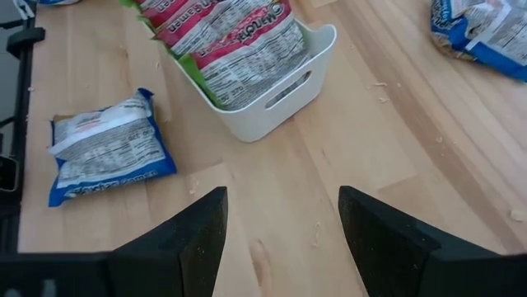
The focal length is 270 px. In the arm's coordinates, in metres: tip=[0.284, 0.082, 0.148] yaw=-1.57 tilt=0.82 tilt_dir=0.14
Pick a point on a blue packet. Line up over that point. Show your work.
Blue packet: at (478, 25)
Going straight down, the gripper lands at: (296, 241)
Offset right in the picture ≈ 0.210 m
Offset up in the picture ≈ 0.217 m
Picture right, in the arm's axes = (cos(yaw), sin(yaw)) = (cos(-1.57), sin(-1.57)) = (0.001, -1.000)
Picture up, in the arm's axes = (-sin(yaw), cos(yaw)) = (1.000, 0.001)
Move = offset right * picture right + offset up * picture up = 0.210 * (0.001, -1.000) + 0.217 * (1.000, 0.001) = (0.217, -0.210) m
New position = tip + move = (0.284, 0.082) + (0.217, -0.210) = (0.501, -0.128) m
Distance to move = sqrt(0.217^2 + (-0.210)^2) = 0.302 m
Lined up before moving (within 0.02 m)? 0.302 >= 0.02, so no
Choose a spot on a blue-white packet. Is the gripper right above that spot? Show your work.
Blue-white packet: at (109, 151)
Going straight down, the gripper lands at: (296, 241)
Offset right in the picture ≈ -0.193 m
Offset up in the picture ≈ 0.088 m
Picture right, in the arm's axes = (cos(yaw), sin(yaw)) = (cos(-1.57), sin(-1.57)) = (0.001, -1.000)
Picture up, in the arm's axes = (-sin(yaw), cos(yaw)) = (1.000, 0.001)
Move = offset right * picture right + offset up * picture up = -0.193 * (0.001, -1.000) + 0.088 * (1.000, 0.001) = (0.088, 0.193) m
New position = tip + move = (0.284, 0.082) + (0.088, 0.193) = (0.372, 0.275) m
Distance to move = sqrt(0.088^2 + 0.193^2) = 0.212 m
Lined up (within 0.02 m)? 0.212 >= 0.02, so no
